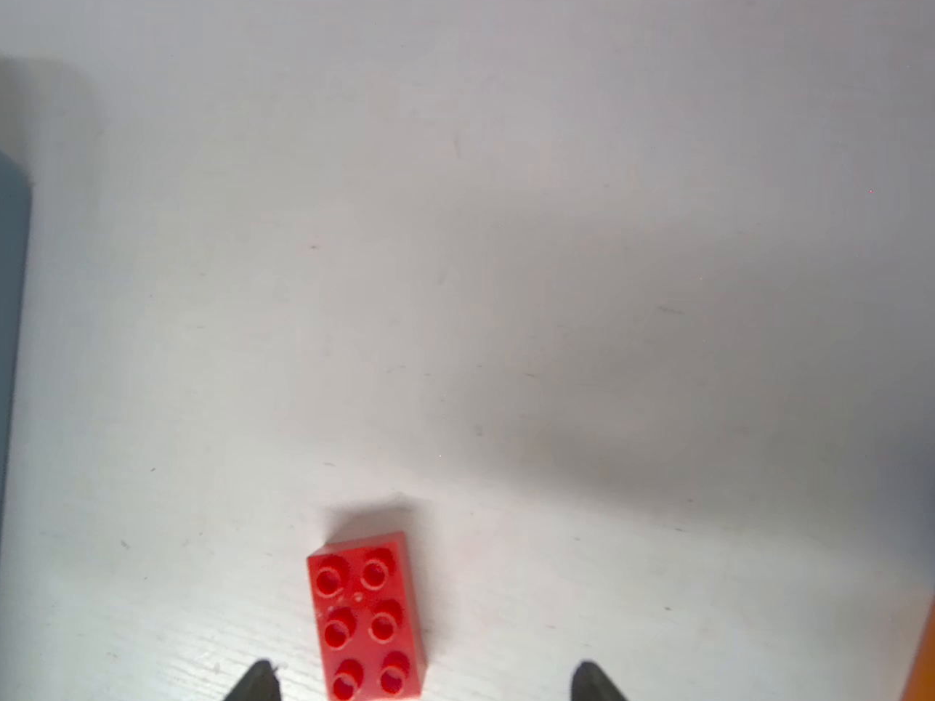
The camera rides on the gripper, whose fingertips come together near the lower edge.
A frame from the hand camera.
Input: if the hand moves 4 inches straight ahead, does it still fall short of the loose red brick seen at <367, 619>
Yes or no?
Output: No.
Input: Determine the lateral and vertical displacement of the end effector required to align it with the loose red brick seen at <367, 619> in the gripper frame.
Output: Left 0.7 inches, down 1.7 inches.
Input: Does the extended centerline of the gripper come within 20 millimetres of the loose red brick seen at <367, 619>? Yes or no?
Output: No.
